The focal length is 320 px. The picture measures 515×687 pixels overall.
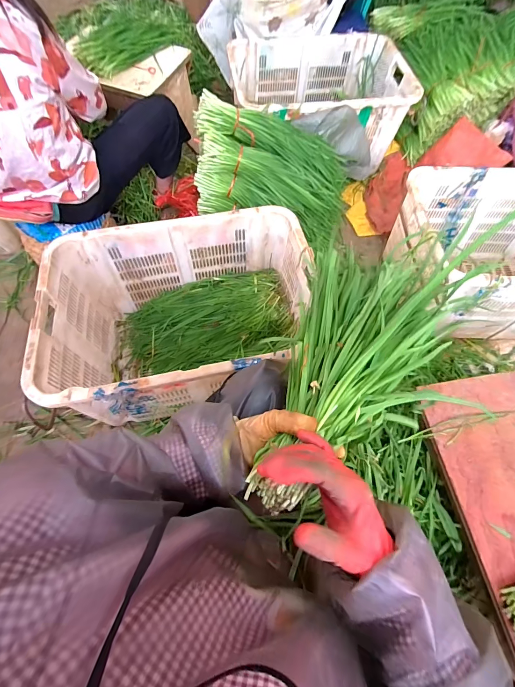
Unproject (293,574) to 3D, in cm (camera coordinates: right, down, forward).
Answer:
(4.7, 30.8, 44.3)

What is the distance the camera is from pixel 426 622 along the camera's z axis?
0.273 meters

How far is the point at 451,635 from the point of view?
285mm

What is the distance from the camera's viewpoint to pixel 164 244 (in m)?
0.901

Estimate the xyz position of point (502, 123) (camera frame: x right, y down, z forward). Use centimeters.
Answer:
(99.4, -90.1, 127.1)

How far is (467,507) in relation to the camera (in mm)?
566

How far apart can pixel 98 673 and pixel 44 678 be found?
2.5 centimetres

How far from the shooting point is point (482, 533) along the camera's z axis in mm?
552

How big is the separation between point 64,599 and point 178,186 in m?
1.323

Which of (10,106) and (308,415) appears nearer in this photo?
(308,415)

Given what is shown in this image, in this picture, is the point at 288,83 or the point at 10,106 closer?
the point at 10,106

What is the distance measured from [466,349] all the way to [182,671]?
118.5 centimetres

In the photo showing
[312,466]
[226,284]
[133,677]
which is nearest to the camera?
[133,677]

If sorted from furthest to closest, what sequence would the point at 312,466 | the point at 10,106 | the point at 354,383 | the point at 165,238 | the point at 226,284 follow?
the point at 226,284, the point at 165,238, the point at 10,106, the point at 354,383, the point at 312,466

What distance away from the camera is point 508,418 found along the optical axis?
0.626 metres

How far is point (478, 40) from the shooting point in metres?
1.376

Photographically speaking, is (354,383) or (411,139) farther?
(411,139)

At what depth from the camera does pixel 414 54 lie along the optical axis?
134.8 centimetres

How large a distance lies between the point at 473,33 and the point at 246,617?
7.195 feet

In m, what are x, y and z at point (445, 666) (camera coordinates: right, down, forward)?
(0.156, 0.267, 0.280)

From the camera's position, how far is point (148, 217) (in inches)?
49.17

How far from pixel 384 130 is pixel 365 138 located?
97mm

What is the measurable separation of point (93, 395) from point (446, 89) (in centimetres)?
178.9
